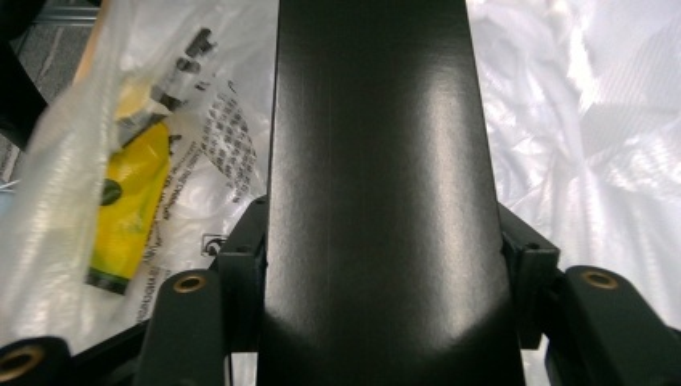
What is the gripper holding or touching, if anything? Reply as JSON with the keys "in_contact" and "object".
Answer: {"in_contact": true, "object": "smooth black box-like object"}
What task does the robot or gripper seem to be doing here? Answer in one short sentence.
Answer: It seems to be picking up or placing a black box-like object among clear plastic bags.
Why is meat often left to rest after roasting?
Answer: So it keeps more of its juices
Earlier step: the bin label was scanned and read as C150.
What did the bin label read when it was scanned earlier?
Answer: C150
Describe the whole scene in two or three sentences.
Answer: A smooth, dark, box-like object fills the middle of the view, with black jointed gripper fingers on both sides of it. Behind it are crumpled clear plastic bags, and something yellow shows on the left near some dark printing. A bit of grey floor and some dark shapes can be seen in the top left corner.
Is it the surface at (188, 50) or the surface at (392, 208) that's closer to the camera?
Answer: surface at (392, 208)
